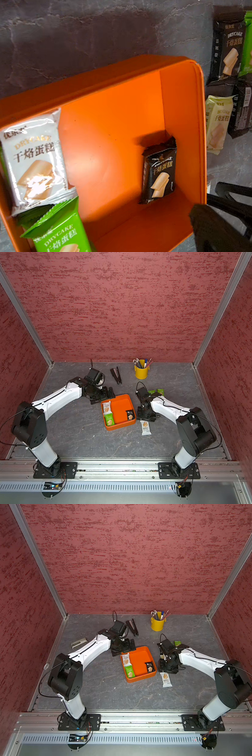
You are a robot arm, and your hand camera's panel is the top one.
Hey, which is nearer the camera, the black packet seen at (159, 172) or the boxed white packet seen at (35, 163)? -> Should be the boxed white packet.
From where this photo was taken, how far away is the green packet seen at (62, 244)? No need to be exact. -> Roughly 18 cm from the viewpoint.
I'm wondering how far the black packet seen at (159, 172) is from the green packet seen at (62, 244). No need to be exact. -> Straight line: 13 cm.
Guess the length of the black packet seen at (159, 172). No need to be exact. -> About 7 cm, I think.
